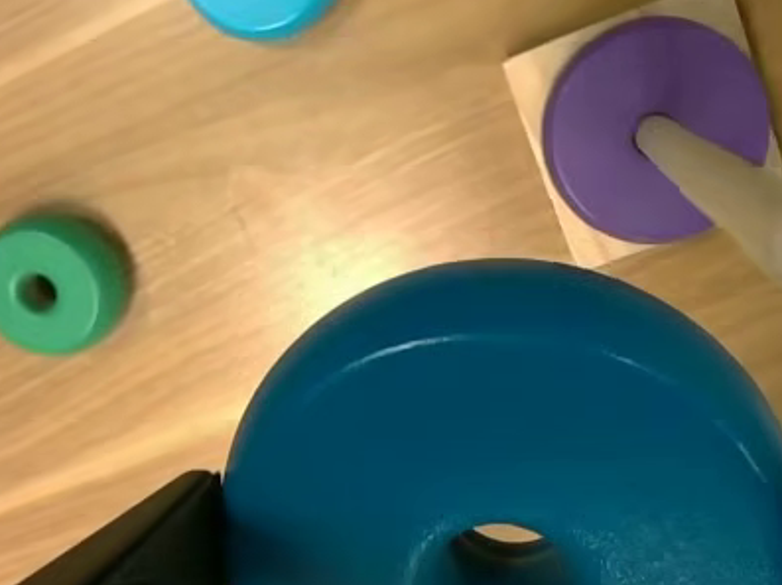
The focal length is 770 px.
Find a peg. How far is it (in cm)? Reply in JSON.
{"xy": [747, 201], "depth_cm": 13.6}
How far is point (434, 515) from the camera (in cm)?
8.2
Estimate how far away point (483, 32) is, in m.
0.291
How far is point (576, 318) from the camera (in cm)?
7.7
